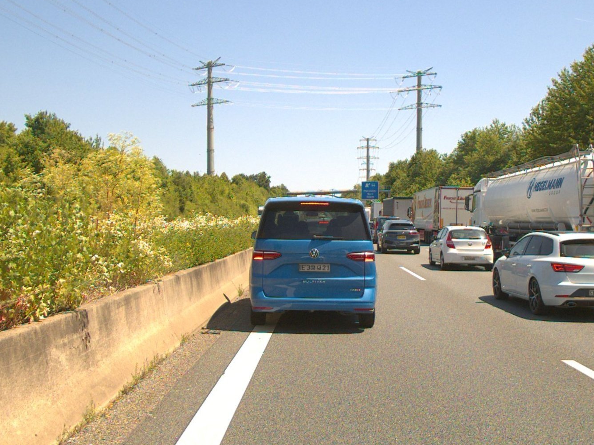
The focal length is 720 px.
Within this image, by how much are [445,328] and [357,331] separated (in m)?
1.41

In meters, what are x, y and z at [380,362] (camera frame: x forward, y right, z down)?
(7.91, 0.93, 1.48)

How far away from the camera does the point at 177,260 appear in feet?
32.3

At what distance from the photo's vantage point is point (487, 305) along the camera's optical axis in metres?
13.7

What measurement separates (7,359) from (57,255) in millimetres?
1311

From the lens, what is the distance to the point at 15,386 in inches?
180

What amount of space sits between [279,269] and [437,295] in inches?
253

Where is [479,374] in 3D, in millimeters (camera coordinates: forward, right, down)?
(7325, 1880, 1499)

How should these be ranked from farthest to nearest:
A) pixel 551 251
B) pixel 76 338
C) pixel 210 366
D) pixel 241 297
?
pixel 241 297 → pixel 551 251 → pixel 210 366 → pixel 76 338

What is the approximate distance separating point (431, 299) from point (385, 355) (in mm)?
6522

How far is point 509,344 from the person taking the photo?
29.7 ft

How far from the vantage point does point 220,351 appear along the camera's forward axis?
8.54 m

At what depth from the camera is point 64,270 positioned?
556 centimetres

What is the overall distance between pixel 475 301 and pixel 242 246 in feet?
19.4

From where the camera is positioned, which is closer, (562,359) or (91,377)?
(91,377)

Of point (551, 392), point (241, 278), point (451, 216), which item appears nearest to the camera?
point (551, 392)

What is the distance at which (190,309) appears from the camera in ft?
33.3

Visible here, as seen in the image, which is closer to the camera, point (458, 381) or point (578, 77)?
point (458, 381)

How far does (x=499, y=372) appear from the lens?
7.44m

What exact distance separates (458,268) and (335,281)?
15847 millimetres

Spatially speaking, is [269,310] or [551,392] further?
[269,310]

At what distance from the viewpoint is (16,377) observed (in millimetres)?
4595

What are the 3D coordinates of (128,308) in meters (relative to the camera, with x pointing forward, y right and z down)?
(7.24, -1.68, 0.82)
